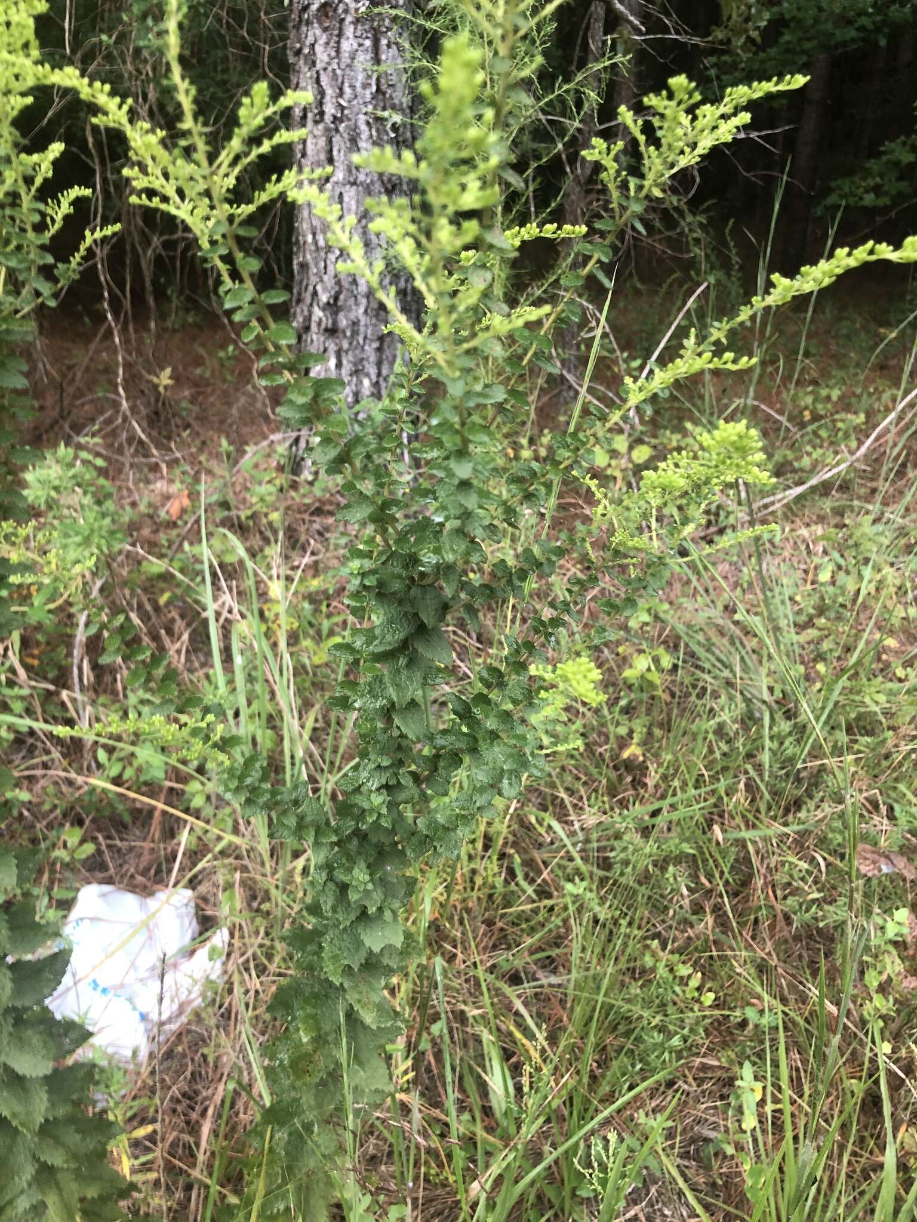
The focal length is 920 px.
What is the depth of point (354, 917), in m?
0.978
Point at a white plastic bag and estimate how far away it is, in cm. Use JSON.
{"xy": [134, 965], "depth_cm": 135.6}
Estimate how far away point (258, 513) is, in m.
1.758
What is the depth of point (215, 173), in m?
0.772
